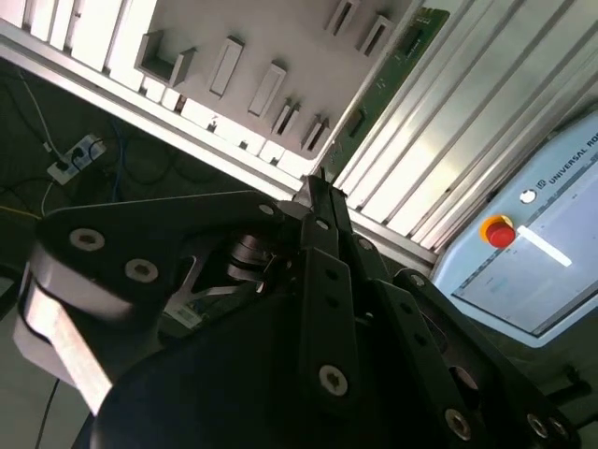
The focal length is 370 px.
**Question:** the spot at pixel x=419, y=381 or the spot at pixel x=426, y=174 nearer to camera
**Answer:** The spot at pixel x=419, y=381 is closer to the camera.

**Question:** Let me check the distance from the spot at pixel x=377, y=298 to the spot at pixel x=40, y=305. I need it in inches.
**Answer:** 3.1 inches

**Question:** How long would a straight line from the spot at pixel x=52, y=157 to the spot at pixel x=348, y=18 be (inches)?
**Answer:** Around 52.8 inches.

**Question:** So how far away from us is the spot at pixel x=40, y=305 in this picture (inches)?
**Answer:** I'd say 2.9 inches.

